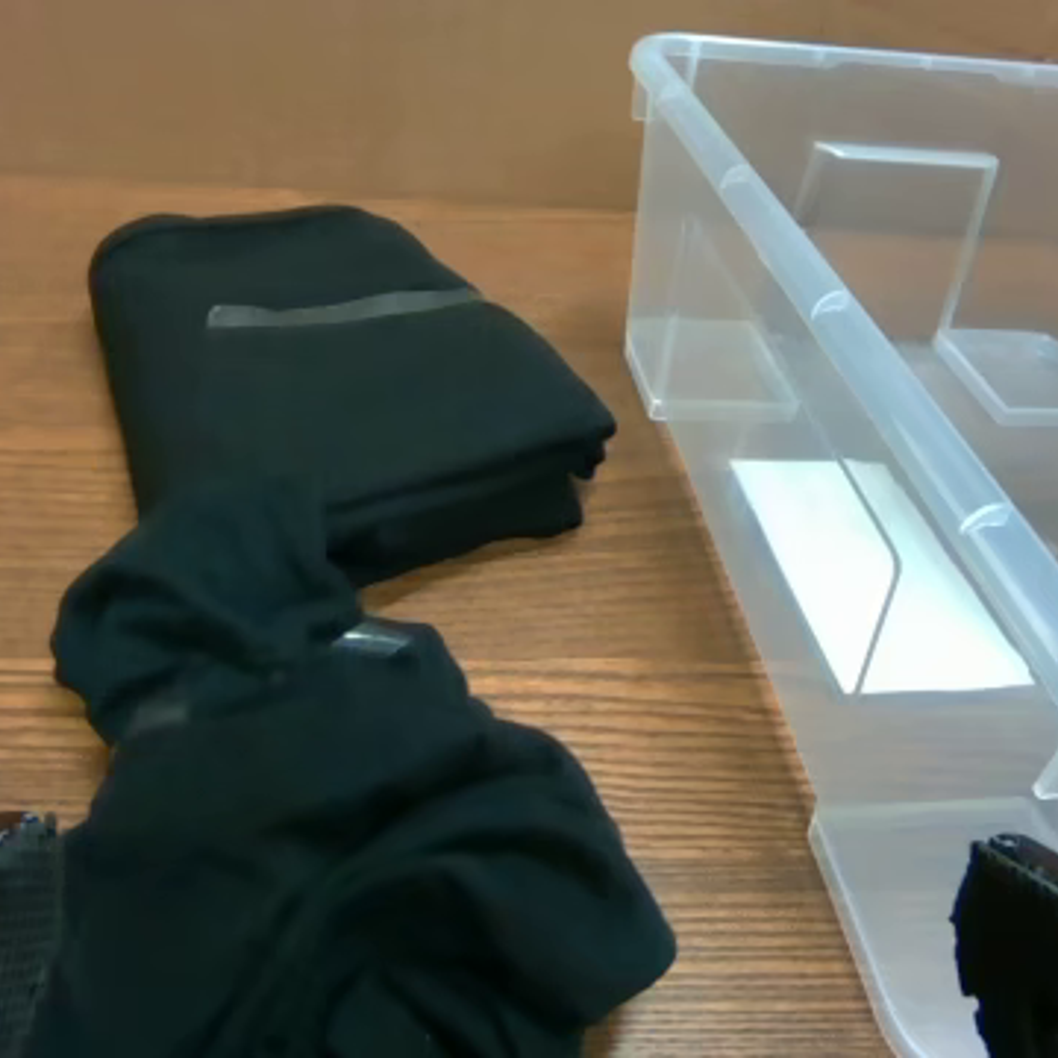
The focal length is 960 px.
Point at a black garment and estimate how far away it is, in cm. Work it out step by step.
Location: (392, 395)
Edges: (120, 408), (577, 378)
Apparent size = √((577 - 120)² + (408 - 378)²) = 458 px
Physical size ≈ 16.9 cm
Distance from the camera = focal length × physical size / apparent size = 960 × 16.9 / 458 = 35.4 cm
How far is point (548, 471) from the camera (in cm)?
32.8
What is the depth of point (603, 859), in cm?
20.1
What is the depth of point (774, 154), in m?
0.427
